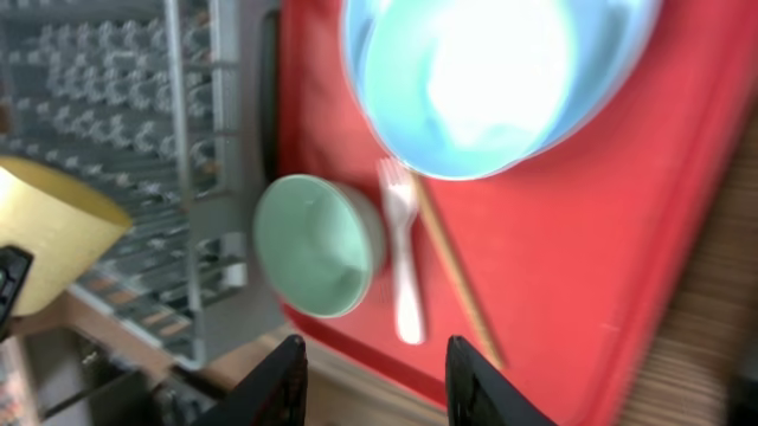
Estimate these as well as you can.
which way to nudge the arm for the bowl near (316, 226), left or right Left
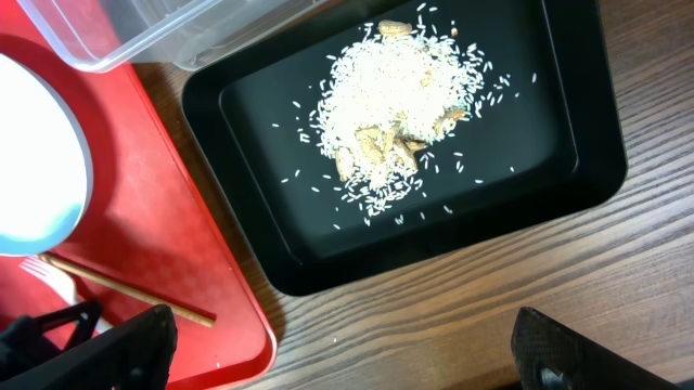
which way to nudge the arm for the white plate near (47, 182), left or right Left
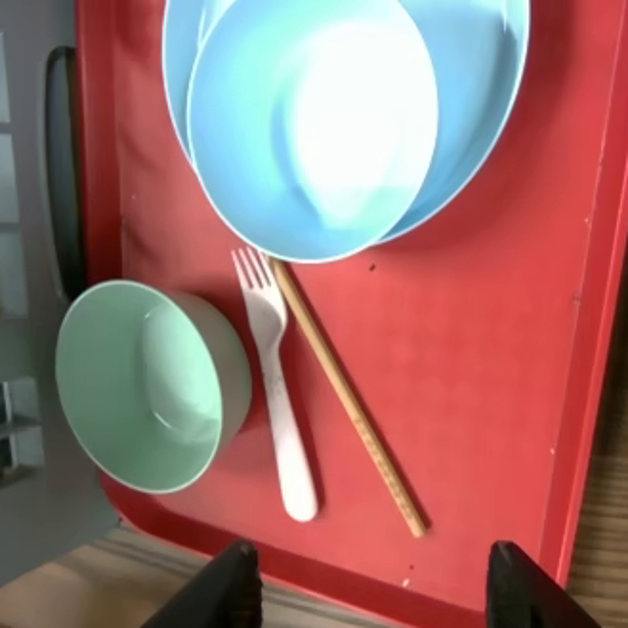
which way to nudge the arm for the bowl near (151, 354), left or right Left
